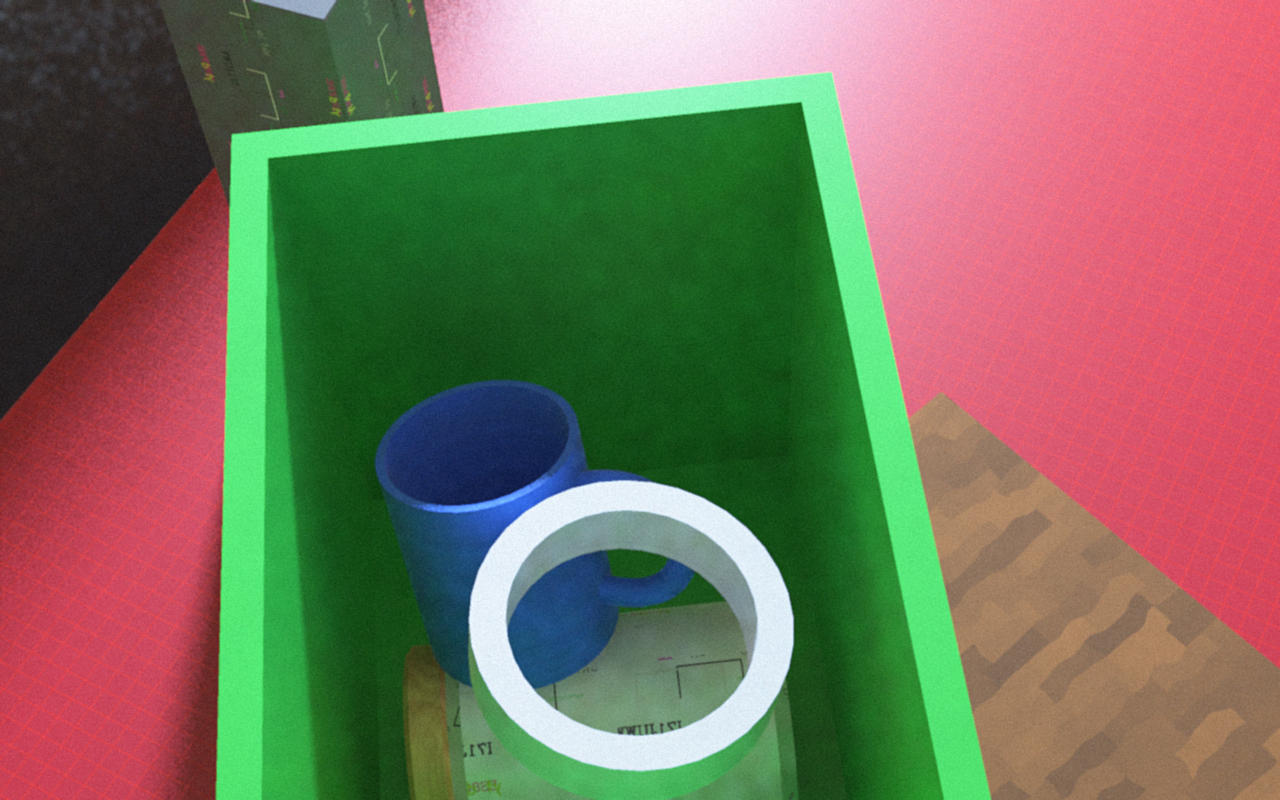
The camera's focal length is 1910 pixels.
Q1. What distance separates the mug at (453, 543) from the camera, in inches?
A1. 24.0 in

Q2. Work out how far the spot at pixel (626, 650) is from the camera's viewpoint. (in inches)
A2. 26.2 in

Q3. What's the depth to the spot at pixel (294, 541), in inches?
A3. 23.5 in

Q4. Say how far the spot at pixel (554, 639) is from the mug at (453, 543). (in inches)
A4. 2.2 in

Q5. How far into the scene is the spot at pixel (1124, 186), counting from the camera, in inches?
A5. 35.0 in

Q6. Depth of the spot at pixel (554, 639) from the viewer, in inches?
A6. 25.2 in

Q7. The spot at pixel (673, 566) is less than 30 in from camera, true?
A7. yep

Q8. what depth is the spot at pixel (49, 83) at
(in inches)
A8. 41.9 in

